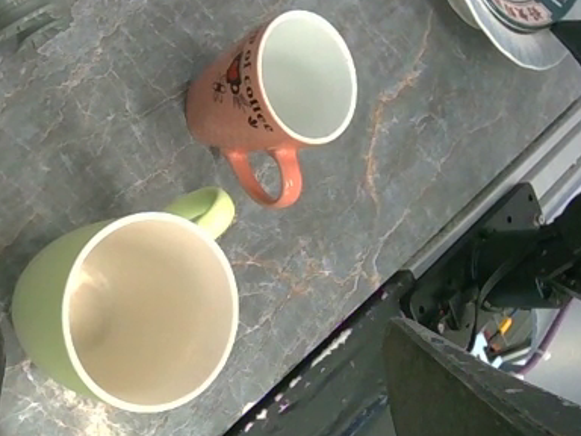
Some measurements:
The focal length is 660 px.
Q: Quick one: in the image, is the light-green mug at x=126, y=295 right of the salmon-pink mug at x=295, y=99 or left of it?
A: left
Q: Picture-wise, does getting the salmon-pink mug at x=295, y=99 to the light-green mug at x=126, y=295 require moving it down or up?
A: down
Q: Is the salmon-pink mug at x=295, y=99 wider than a width of 20 cm?
A: No.
